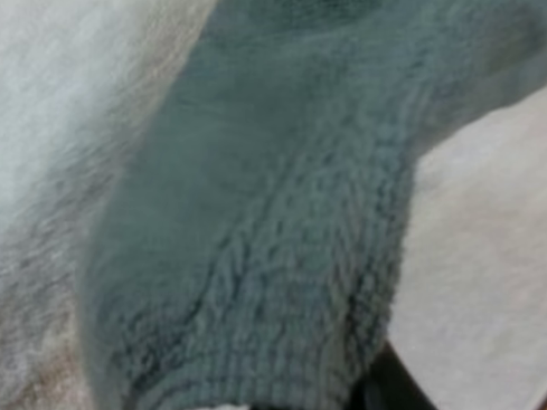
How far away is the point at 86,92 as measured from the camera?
35.5 cm

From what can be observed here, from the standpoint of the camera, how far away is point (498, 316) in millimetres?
402

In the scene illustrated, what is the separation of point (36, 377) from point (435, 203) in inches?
9.34

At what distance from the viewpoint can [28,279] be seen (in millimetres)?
326

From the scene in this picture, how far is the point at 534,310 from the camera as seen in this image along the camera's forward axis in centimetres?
41.1

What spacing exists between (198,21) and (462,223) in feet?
0.638

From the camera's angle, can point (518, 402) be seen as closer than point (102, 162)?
No

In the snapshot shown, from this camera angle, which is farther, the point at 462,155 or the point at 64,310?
the point at 462,155

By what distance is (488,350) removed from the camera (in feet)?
1.296

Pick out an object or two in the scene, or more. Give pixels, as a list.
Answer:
- towel (266,215)

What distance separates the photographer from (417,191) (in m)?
0.403

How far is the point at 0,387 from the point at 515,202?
30.7cm

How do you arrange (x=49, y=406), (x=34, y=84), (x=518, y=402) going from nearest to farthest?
(x=49, y=406) < (x=34, y=84) < (x=518, y=402)

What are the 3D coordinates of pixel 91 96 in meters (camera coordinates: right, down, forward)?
(-0.093, -0.055, 0.355)

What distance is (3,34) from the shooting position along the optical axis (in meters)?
0.348

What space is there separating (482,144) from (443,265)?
85 millimetres

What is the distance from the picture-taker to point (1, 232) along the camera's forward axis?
1.073 ft

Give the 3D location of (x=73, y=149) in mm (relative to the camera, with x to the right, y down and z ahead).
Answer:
(-99, -28, 346)
